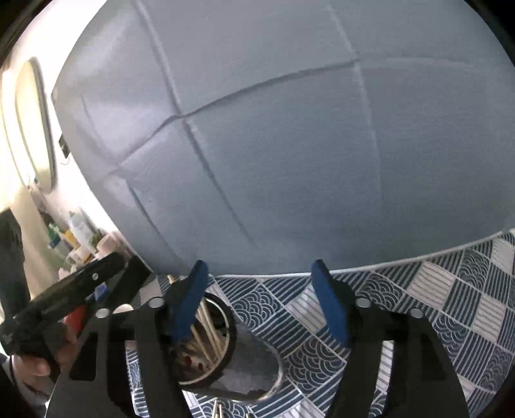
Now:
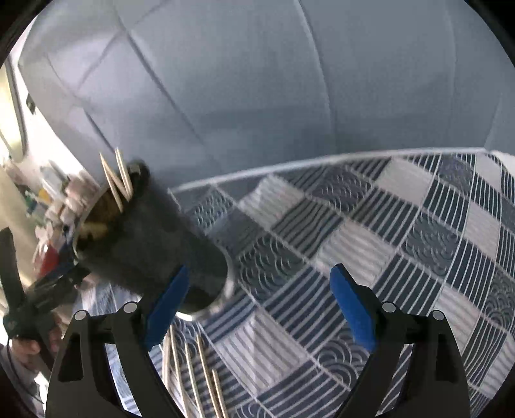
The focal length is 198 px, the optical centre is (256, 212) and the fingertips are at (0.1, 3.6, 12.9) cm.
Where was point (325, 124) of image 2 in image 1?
[372, 231]
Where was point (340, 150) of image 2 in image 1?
[380, 259]
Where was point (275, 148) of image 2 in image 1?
[322, 253]
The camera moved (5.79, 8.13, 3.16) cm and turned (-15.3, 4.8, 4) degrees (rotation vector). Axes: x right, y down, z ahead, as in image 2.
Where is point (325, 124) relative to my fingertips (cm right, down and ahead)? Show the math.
In image 1: (372, 231)
Lens distortion: too large to triangulate
Depth ≈ 24.4 cm
Right of the camera ≈ 9.6 cm
Down from the camera ≈ -12.2 cm
Offset = (right, down, depth) − fingertips = (9.6, -12.2, 24.4) − (0.1, 3.6, 12.9) = (9.5, -15.8, 11.5) cm
Between the fingers? no
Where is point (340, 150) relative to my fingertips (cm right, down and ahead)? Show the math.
In image 1: (380, 259)
Lens distortion: too large to triangulate
Depth ≈ 27.5 cm
Right of the camera ≈ 12.9 cm
Down from the camera ≈ -9.5 cm
Offset = (right, down, depth) − fingertips = (12.9, -9.5, 27.5) − (0.1, 3.6, 12.9) = (12.8, -13.1, 14.6) cm
Between the fingers? no
